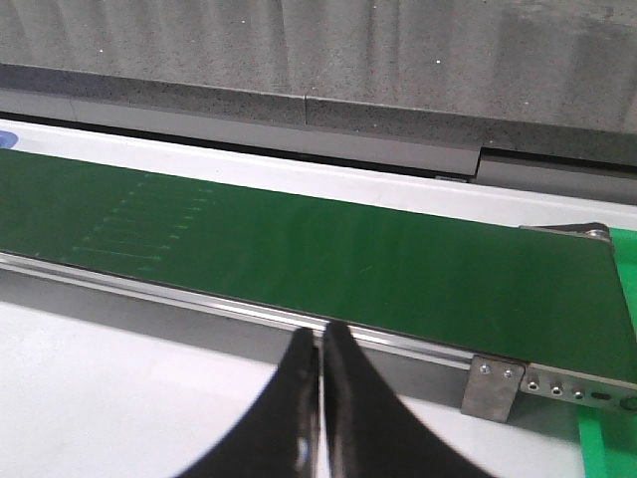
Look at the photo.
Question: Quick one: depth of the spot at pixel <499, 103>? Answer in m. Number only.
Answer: 0.592

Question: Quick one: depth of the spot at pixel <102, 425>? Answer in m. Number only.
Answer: 0.372

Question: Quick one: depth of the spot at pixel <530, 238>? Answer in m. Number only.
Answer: 0.432

